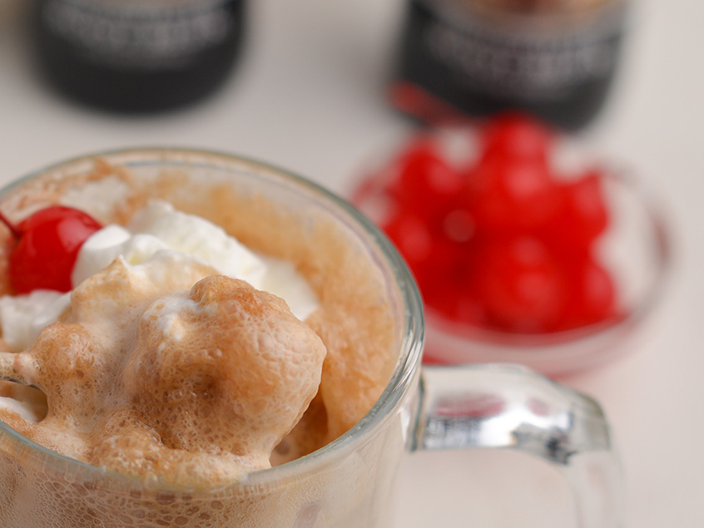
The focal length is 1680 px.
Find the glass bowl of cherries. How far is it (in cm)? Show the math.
Pixel: (519, 244)
Endpoints: (373, 169), (648, 312)
Span in the image = sqrt((648 - 373)^2 + (312 - 169)^2) = 310 px
Real span ≈ 8.0 cm
Distance from the camera = focal length * real span / span in the image = 1680 * 8.0 / 310 = 43.4 cm
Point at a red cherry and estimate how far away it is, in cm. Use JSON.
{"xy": [31, 235], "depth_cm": 25.8}
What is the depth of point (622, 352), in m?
0.410
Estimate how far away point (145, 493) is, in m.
0.223
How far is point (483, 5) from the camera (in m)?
0.459
